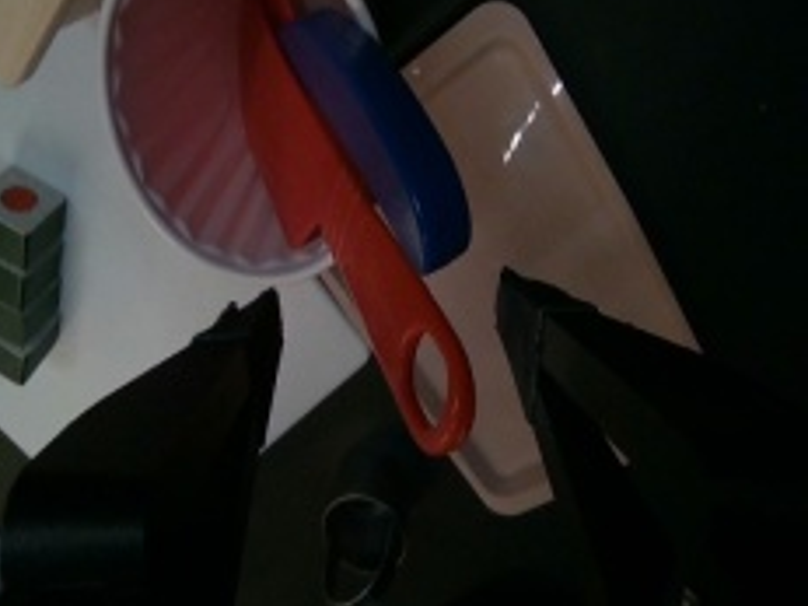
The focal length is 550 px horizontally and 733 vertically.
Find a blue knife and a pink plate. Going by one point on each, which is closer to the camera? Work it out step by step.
Blue knife: at (390, 131), depth: about 14.3 cm
Pink plate: at (536, 166), depth: about 28.2 cm
Depths: 14.3 < 28.2
Closer: blue knife
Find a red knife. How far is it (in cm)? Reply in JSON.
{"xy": [351, 236], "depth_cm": 17.4}
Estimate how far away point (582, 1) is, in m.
0.253
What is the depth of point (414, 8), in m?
0.266
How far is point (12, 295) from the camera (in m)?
0.312
